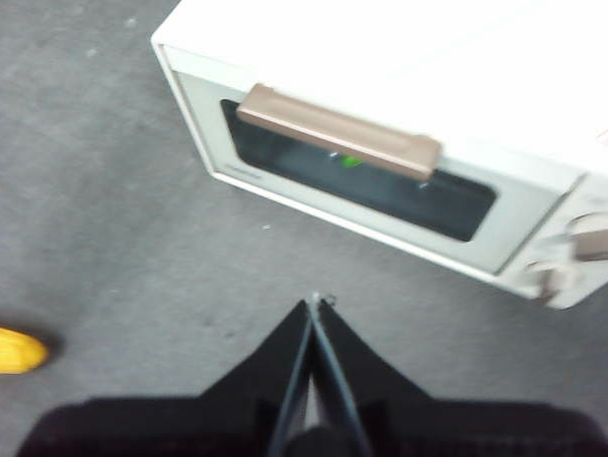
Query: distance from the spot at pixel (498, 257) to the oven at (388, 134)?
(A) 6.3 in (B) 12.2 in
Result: (A) 6.3 in
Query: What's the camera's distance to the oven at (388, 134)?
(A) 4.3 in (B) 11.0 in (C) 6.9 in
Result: (B) 11.0 in
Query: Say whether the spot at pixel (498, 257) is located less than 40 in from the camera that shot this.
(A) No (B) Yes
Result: (B) Yes
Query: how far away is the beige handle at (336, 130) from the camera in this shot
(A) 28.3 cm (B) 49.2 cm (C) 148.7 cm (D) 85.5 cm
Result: (A) 28.3 cm
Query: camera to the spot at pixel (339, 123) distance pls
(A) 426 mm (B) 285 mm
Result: (B) 285 mm
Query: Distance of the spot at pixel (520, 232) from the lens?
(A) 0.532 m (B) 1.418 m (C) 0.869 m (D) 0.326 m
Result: (D) 0.326 m
